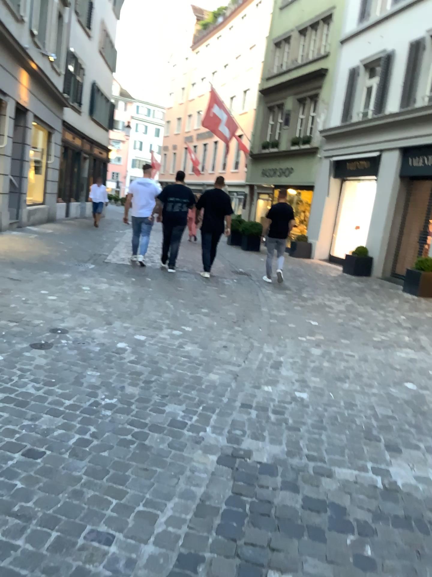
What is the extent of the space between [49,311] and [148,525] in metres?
3.13

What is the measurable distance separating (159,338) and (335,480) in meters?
2.33

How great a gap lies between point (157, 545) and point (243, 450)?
861 millimetres

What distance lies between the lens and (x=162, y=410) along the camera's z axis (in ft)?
9.61

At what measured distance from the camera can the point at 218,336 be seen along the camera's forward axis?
15.7 feet

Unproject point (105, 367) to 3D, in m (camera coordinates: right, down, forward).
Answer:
(-0.78, 0.61, 3.45)

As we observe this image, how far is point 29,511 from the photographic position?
1.85m

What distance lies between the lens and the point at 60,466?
7.13 feet

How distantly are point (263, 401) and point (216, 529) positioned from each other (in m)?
1.41

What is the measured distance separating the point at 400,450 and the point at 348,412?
519 millimetres

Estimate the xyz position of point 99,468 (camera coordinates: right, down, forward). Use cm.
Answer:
(-53, 85, 221)

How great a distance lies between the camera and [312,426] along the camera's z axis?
2.98 meters

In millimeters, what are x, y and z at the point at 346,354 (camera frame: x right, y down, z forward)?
(1276, 695, 4688)

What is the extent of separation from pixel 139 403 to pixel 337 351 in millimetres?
2425

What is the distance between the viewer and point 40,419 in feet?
8.40

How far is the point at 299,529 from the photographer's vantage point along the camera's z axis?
1970 millimetres

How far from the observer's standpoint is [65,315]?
4.58 metres

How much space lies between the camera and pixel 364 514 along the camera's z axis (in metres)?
2.13
